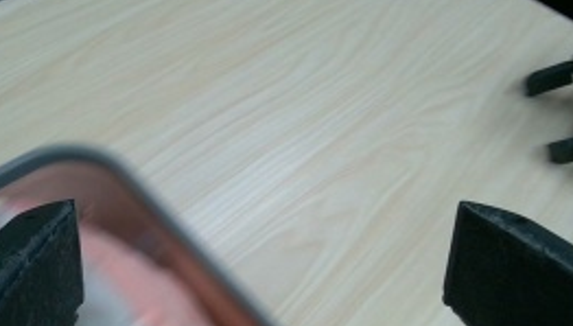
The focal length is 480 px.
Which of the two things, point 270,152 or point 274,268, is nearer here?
point 274,268

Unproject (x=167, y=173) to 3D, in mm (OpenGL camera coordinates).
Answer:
(-89, -8, -344)

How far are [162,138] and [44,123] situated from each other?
9.1cm

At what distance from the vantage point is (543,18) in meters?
0.59

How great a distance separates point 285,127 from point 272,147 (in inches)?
1.01

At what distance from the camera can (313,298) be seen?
311 mm

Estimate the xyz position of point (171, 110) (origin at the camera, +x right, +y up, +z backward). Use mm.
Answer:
(-94, 43, -383)

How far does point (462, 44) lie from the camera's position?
52.8 cm

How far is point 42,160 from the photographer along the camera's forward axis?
0.22m

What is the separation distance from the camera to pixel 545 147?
45.7 cm

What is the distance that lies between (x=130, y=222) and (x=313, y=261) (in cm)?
13.2

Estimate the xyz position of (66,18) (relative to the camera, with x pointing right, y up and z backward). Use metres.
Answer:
(-0.200, 0.132, -0.419)

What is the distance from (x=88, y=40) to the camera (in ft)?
1.34

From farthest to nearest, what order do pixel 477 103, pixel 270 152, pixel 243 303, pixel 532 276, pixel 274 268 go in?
pixel 477 103, pixel 270 152, pixel 274 268, pixel 243 303, pixel 532 276

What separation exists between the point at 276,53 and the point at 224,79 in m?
0.07

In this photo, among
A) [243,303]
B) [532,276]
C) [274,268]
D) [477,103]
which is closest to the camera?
[532,276]

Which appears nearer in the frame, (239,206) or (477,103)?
(239,206)

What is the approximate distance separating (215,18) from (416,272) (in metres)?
0.30

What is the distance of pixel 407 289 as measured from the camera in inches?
13.09

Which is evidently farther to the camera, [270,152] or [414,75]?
[414,75]

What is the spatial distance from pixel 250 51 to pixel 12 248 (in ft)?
1.30

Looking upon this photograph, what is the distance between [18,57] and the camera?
0.38m

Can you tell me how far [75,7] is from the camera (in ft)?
1.42
